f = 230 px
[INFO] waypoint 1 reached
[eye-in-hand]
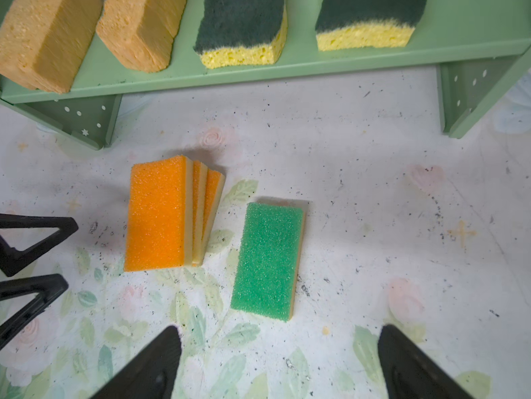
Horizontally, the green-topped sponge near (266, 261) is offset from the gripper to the left.
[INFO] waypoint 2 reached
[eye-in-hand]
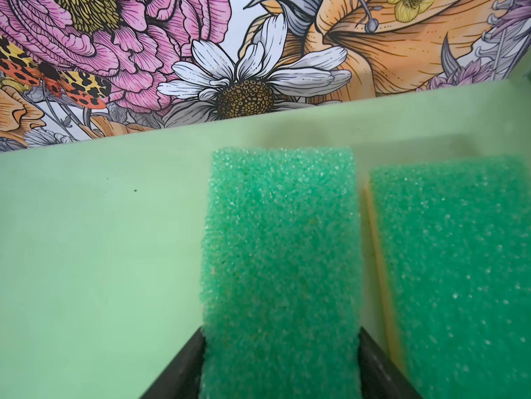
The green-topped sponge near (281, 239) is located 39 mm from the end effector's fingertips.
